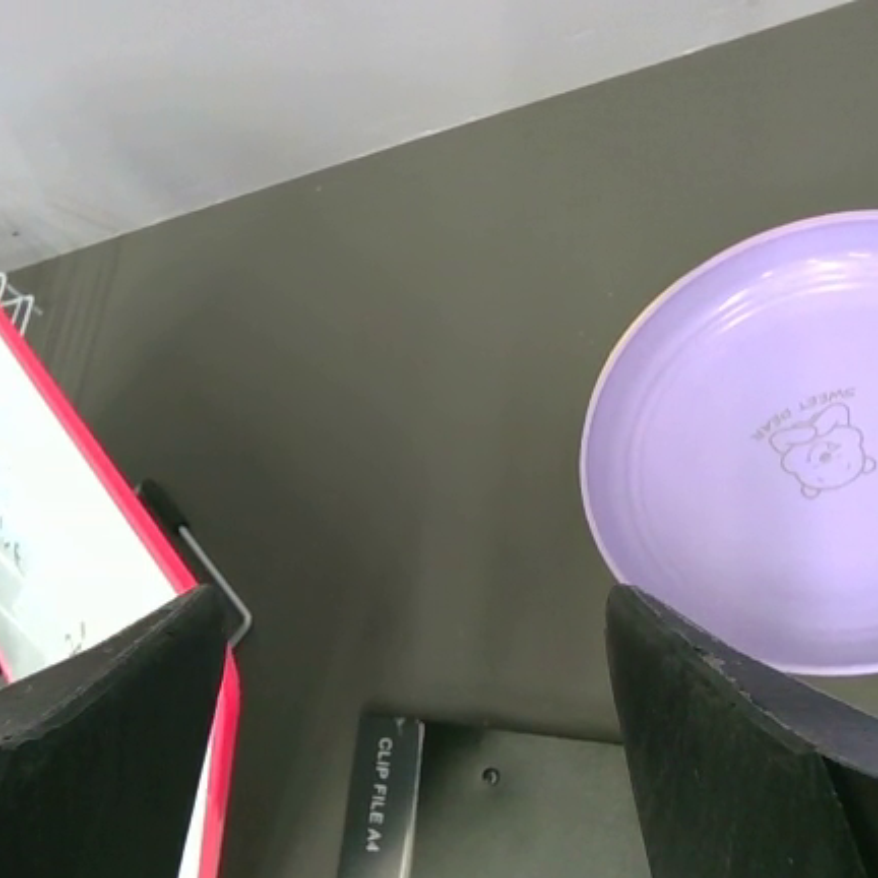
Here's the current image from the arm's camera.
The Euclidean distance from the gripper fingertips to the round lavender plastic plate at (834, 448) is twenty-five centimetres.
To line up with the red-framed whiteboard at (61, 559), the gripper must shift left.
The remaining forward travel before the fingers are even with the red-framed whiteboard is eleven centimetres.
